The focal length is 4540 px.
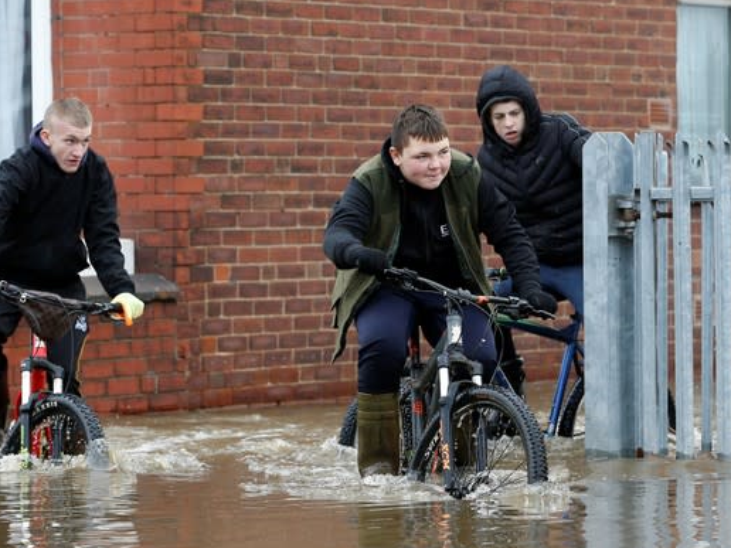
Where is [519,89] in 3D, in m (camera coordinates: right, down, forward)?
(0.68, -0.81, 19.98)

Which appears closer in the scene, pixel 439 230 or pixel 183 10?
pixel 439 230

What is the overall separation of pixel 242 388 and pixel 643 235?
22.0 feet

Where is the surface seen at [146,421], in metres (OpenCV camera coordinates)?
(-1.18, 0.79, 24.38)

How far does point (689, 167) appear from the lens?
19323mm

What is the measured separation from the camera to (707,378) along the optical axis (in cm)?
1947

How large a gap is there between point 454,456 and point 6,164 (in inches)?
115

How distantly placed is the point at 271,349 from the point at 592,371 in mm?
6488

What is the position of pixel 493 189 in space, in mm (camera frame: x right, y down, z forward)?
(498, -330, 17623)

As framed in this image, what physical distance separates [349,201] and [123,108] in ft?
27.9

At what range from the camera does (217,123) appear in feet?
84.0

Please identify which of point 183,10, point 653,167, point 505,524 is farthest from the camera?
point 183,10

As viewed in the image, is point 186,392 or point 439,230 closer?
point 439,230

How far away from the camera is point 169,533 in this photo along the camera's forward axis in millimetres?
15630

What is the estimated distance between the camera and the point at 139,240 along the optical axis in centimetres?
2549

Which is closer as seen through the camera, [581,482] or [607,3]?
[581,482]

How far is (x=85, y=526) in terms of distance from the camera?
15881mm

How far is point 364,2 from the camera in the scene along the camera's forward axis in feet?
87.9

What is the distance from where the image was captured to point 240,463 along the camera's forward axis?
797 inches

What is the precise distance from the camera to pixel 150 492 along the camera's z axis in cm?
1802

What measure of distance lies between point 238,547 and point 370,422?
259cm

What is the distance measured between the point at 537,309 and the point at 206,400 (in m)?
8.83

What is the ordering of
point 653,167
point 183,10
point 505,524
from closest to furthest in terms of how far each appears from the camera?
point 505,524 → point 653,167 → point 183,10
